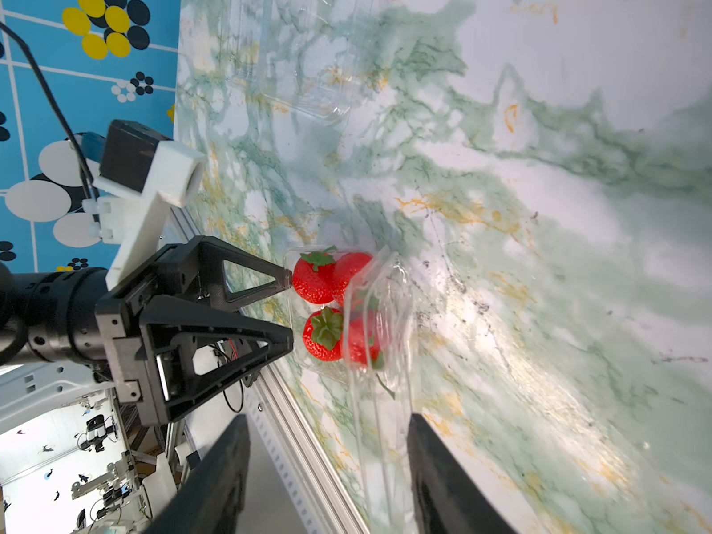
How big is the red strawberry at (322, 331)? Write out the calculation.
Physical size ~ 3.5 cm
Endpoints: (321, 359), (324, 308)
Size in pixels = sqrt((324 - 321)**2 + (359 - 308)**2) = 51 px
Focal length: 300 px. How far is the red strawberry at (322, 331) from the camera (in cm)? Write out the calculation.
Distance = focal length * physical size / size in pixels = 300 * 3.5 / 51 = 20.6 cm
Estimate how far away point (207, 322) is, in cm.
15.7
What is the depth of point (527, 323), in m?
0.151
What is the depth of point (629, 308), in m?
0.124
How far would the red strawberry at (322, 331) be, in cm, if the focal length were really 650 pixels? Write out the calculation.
Distance = focal length * physical size / size in pixels = 650 * 3.5 / 51 = 44.6 cm
